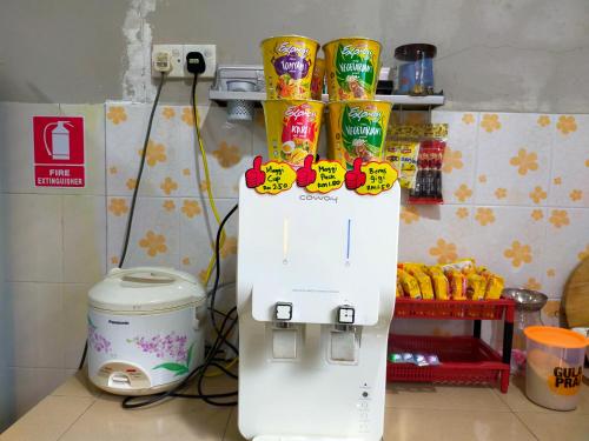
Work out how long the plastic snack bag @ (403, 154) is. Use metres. 0.141 m
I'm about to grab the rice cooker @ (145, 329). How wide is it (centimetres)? 26.9 cm
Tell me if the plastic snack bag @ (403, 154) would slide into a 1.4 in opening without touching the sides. no
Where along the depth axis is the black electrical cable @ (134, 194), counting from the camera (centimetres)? 151.3 cm
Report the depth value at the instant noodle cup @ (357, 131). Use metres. 1.150 m
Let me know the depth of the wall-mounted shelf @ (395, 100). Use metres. 1.383 m
